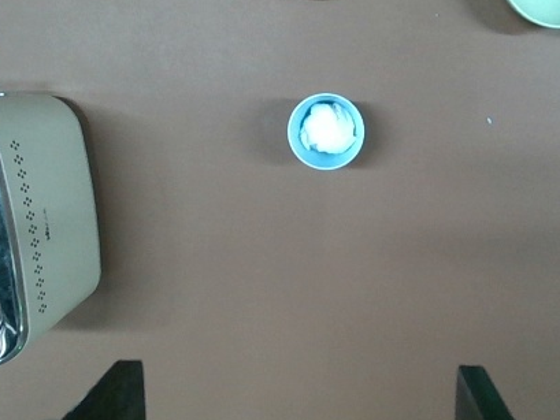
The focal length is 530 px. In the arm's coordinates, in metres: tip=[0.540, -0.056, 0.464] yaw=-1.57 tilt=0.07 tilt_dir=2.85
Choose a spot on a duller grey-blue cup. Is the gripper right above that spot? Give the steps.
Duller grey-blue cup: pixel (326, 130)
Going straight down, the gripper lands at: (334, 183)
Offset right in the image ~ -0.007 m
Offset up in the image ~ 0.064 m
Image right, in the arm's axes = (cos(yaw), sin(yaw)) = (cos(-1.57), sin(-1.57)) = (0.001, -1.000)
Image up, in the arm's axes = (-sin(yaw), cos(yaw)) = (1.000, 0.001)
Move = offset right * image right + offset up * image up = -0.007 * (0.001, -1.000) + 0.064 * (1.000, 0.001) = (0.064, 0.007) m
Goal = tip + move = (0.540, -0.056) + (0.064, 0.007) = (0.604, -0.049) m
Distance to move = sqrt(0.064**2 + 0.007**2) = 0.064 m
Lined up (within 0.02 m)? 0.064 >= 0.02, so no
